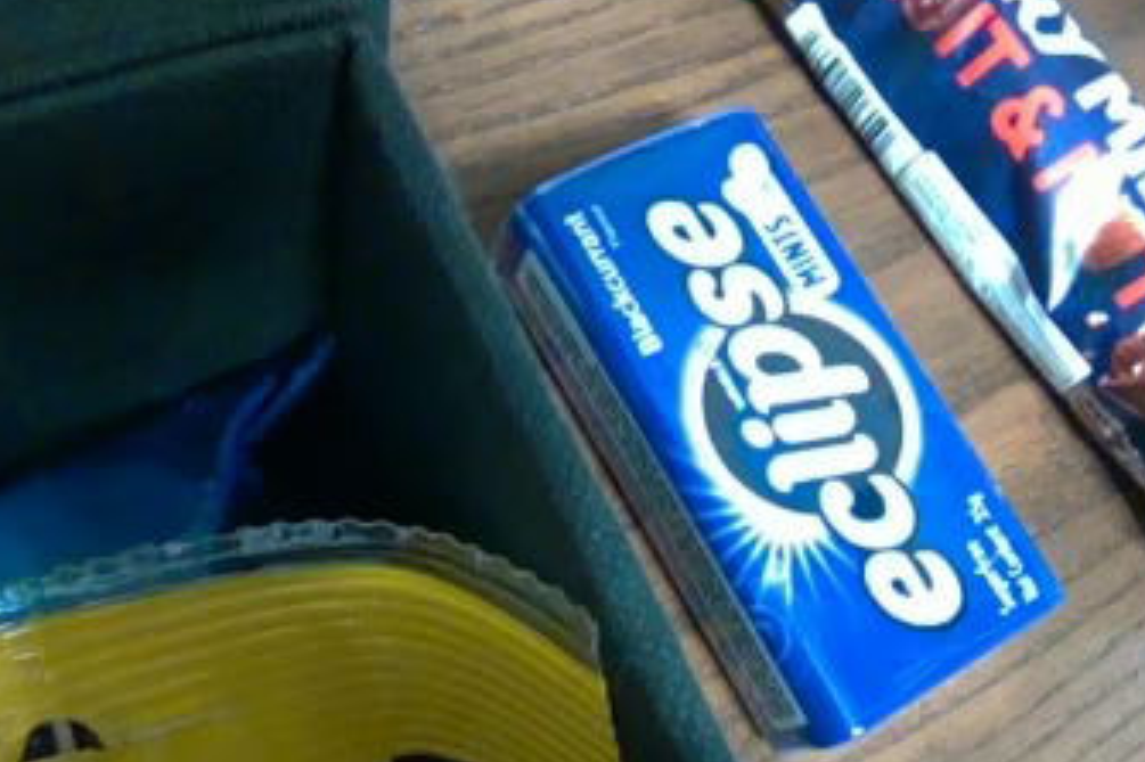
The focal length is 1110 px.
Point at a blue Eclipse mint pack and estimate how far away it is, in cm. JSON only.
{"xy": [859, 565], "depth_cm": 13.3}
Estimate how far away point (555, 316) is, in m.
0.141
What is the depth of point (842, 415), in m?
0.138
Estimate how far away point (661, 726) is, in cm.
6.8
